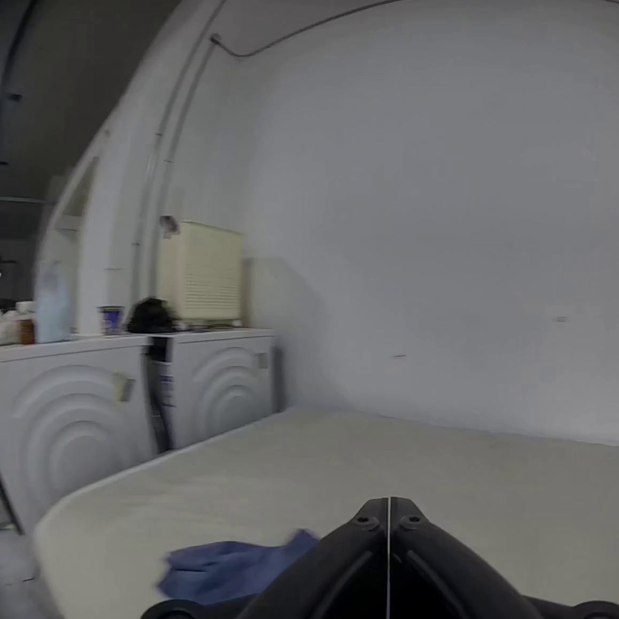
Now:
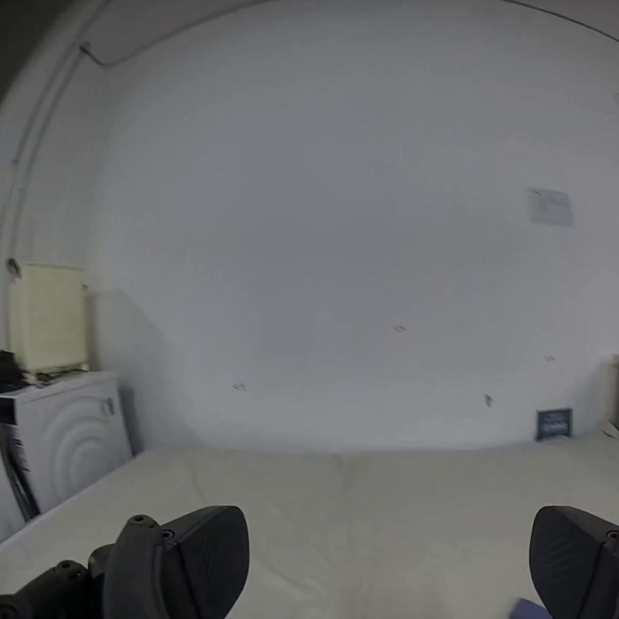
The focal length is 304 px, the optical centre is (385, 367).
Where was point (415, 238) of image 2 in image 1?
[579, 234]
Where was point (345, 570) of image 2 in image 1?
[517, 527]
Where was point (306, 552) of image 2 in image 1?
[478, 509]
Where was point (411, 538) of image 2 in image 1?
[571, 509]
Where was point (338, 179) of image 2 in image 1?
[506, 172]
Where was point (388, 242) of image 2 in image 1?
[554, 236]
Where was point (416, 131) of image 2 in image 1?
[573, 132]
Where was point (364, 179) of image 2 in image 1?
[531, 174]
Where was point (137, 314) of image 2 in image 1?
[298, 280]
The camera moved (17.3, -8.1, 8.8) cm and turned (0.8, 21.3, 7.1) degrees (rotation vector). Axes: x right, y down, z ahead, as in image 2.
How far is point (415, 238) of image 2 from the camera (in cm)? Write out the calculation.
In image 1: (579, 234)
Lens distortion: too large to triangulate
Estimated depth ≈ 107.0 cm
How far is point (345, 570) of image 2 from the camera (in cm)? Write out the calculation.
In image 1: (517, 527)
Lens distortion: too large to triangulate
Estimated depth ≈ 49.8 cm
